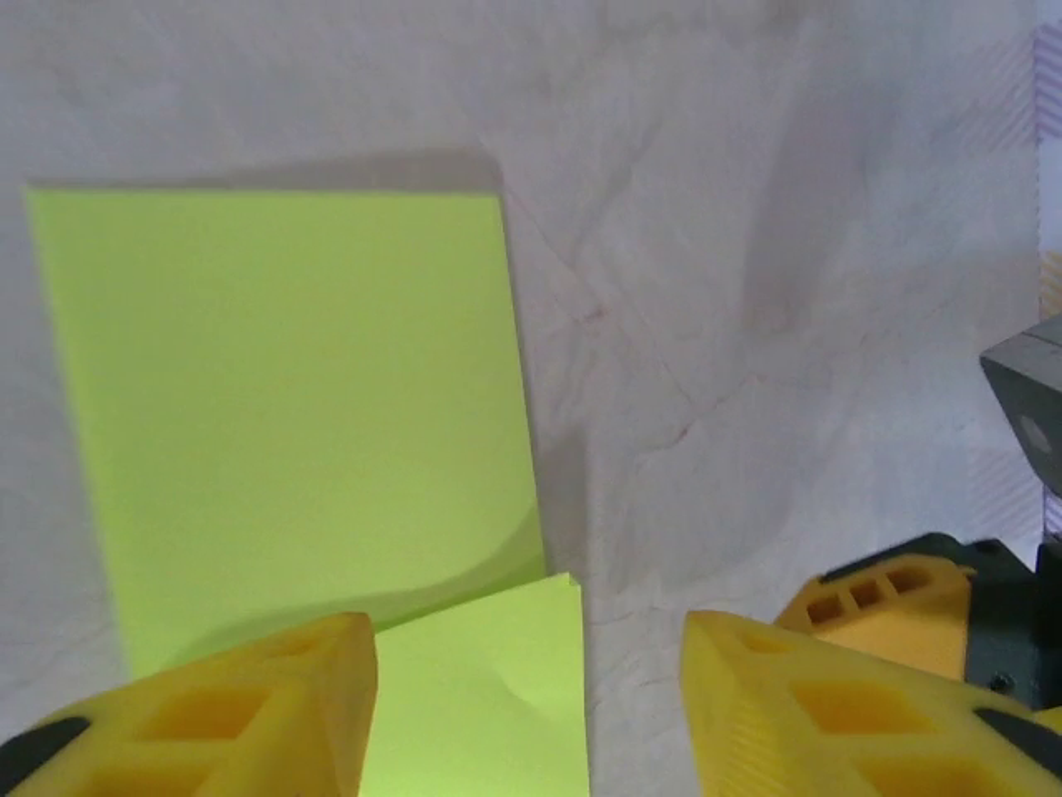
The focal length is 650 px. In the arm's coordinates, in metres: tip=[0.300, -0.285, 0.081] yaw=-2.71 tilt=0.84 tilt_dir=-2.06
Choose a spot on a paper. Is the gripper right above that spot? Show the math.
Paper: at (282, 415)
Where the gripper would land: (336, 570)
Offset right in the image ≈ -0.011 m
Offset up in the image ≈ 0.033 m
Image right, in the arm's axes = (cos(yaw), sin(yaw)) = (cos(-2.71), sin(-2.71)) = (-0.908, -0.418)
Image up, in the arm's axes = (-sin(yaw), cos(yaw)) = (0.418, -0.908)
Move = offset right × image right + offset up × image up = -0.011 × (-0.908, -0.418) + 0.033 × (0.418, -0.908) = (0.024, -0.025) m
Target = tip + move = (0.300, -0.285) + (0.024, -0.025) = (0.324, -0.310) m
Length of the move = √(0.024² + (-0.025)²) = 0.035 m
Lined up (within 0.02 m)? 0.035 ≥ 0.02, so no
